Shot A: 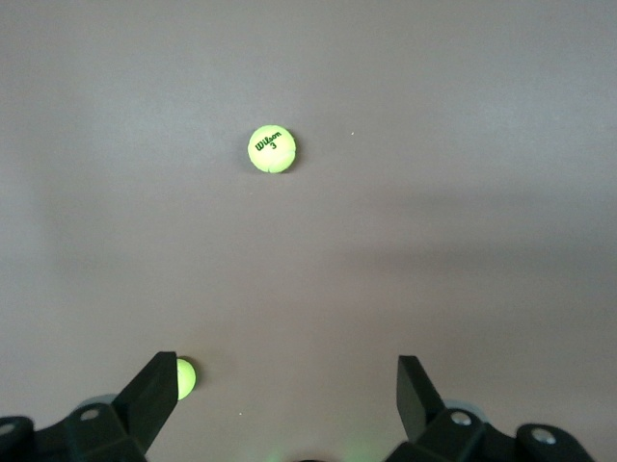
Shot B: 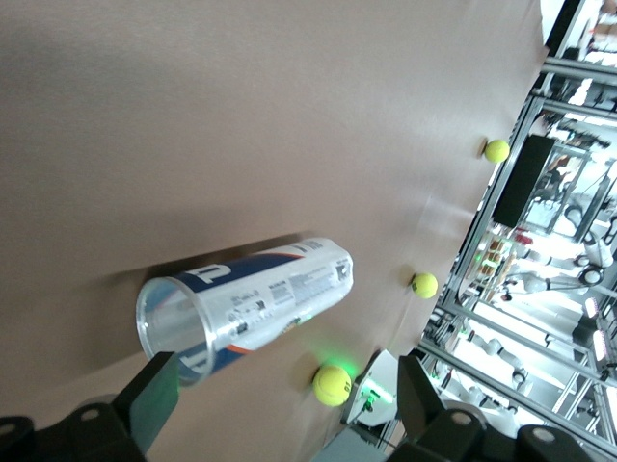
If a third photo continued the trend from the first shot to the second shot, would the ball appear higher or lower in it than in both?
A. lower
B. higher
A. lower
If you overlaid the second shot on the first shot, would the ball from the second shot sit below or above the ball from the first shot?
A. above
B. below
B. below
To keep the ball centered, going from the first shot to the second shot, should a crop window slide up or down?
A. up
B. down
B. down
